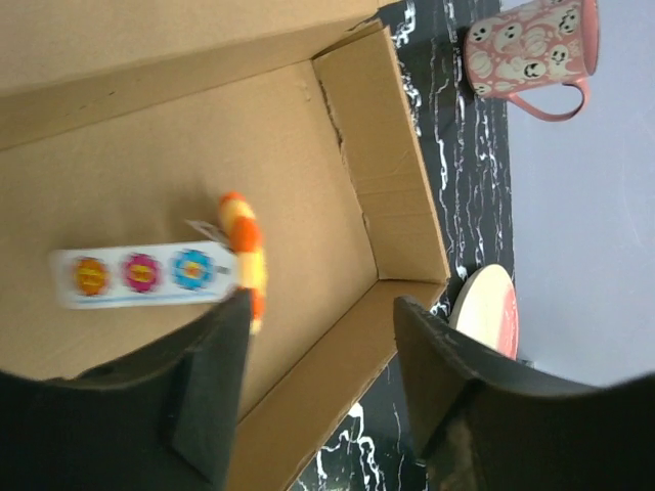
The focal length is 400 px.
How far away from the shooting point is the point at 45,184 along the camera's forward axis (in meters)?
0.17

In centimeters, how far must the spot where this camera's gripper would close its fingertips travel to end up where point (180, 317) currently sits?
10.0

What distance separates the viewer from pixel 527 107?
471 millimetres

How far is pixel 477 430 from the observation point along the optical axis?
0.06 m

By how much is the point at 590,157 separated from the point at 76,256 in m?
0.63

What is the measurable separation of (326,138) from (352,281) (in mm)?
110

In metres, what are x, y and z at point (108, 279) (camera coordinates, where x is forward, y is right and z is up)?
(0.170, -0.094, -0.013)

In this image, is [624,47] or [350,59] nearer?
[350,59]

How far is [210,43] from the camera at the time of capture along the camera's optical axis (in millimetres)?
149

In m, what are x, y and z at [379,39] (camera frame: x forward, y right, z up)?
(0.239, 0.030, 0.127)

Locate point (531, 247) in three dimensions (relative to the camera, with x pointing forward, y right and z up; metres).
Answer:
(0.635, 0.324, 0.004)

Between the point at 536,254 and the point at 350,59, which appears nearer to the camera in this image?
the point at 350,59

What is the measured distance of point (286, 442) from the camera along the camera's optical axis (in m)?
0.21

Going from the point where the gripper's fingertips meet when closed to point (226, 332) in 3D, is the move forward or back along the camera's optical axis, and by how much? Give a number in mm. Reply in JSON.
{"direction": "back", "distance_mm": 39}

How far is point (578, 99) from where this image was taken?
1.803 ft

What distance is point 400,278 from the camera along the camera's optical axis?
325 mm

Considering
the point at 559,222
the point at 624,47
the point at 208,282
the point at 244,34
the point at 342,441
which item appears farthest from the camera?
the point at 559,222

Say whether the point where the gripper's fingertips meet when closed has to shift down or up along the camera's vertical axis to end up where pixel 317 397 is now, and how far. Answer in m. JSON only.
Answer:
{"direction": "down", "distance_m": 0.068}

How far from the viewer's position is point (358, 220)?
317 millimetres

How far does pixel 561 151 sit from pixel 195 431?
2.100ft

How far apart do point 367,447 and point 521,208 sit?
17.43 inches

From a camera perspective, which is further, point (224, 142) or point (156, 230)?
point (224, 142)

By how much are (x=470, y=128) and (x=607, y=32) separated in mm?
246

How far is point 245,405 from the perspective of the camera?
0.24 metres

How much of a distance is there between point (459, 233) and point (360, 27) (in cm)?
28.0

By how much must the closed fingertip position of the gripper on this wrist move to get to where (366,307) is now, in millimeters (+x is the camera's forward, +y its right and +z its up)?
(159, 31, -25)

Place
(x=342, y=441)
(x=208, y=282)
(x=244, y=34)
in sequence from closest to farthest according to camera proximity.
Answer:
(x=244, y=34)
(x=208, y=282)
(x=342, y=441)
